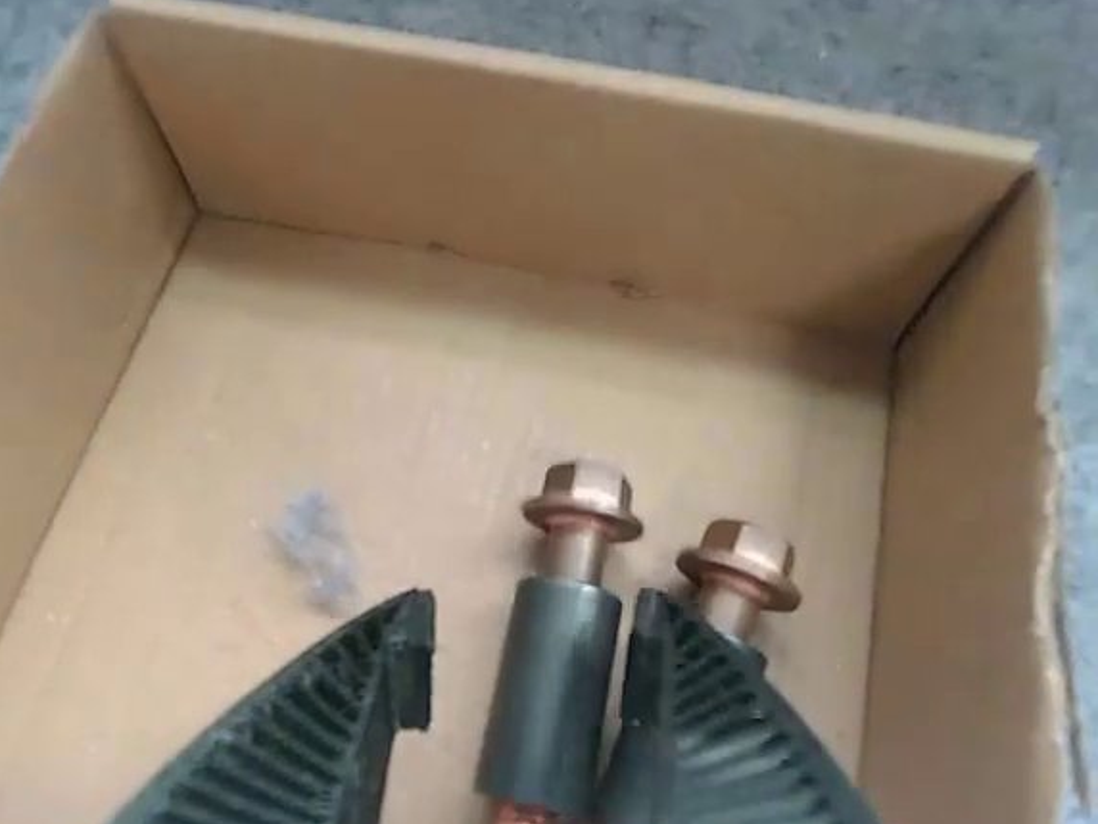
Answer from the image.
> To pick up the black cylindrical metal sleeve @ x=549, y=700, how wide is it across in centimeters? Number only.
1.7
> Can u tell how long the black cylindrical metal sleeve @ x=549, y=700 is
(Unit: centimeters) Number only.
3.3
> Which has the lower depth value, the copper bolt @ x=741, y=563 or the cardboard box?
copper bolt
